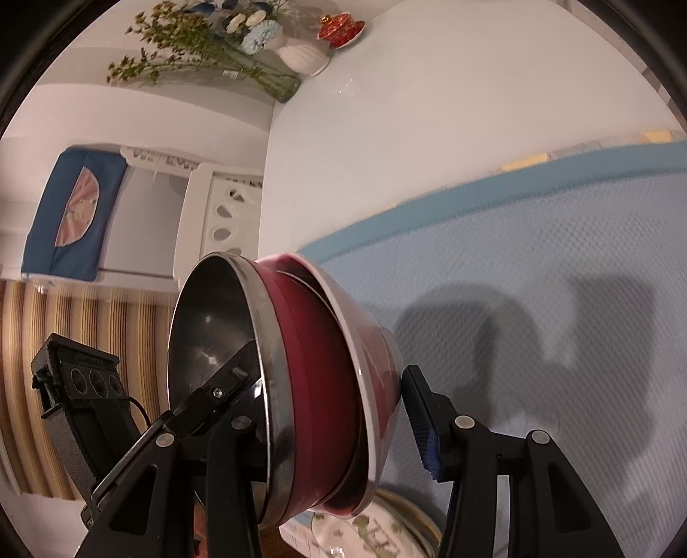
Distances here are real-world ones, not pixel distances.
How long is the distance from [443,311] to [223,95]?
74.0cm

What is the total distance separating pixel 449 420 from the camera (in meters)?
0.078

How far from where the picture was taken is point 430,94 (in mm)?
269

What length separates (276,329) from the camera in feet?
0.260

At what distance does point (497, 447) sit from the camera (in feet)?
0.213

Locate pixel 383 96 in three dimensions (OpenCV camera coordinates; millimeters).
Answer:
(65, -330, 327)

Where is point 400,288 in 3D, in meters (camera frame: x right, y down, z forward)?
(0.062, -0.015, 0.280)

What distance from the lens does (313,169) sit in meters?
0.430

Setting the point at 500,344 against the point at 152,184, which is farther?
the point at 152,184

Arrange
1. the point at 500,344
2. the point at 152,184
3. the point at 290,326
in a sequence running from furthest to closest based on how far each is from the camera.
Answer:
the point at 152,184 > the point at 500,344 > the point at 290,326

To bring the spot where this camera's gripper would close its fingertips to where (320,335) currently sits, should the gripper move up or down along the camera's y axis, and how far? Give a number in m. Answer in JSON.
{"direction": "up", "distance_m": 0.025}

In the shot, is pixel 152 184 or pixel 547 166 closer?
pixel 547 166

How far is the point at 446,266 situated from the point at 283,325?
0.206m

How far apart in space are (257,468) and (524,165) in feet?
0.995

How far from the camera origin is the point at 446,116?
0.835ft

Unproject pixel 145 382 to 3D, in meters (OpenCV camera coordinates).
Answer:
(-1.085, 0.441, 1.115)

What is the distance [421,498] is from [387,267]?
0.891 ft

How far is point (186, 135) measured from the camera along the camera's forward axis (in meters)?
0.534

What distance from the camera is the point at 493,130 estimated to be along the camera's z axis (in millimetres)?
214

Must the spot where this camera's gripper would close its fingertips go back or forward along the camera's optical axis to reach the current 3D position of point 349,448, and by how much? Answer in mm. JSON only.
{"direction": "back", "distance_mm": 41}

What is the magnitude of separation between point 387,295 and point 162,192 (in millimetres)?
1004

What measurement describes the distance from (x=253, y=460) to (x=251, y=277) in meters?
0.061

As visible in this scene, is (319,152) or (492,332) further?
(319,152)

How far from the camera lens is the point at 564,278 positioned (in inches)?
6.40

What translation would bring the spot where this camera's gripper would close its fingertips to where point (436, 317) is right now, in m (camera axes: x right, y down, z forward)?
(0.091, -0.021, 0.121)

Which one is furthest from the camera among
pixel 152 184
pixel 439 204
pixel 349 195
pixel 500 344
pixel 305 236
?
pixel 152 184

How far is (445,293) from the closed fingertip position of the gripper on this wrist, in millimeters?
158
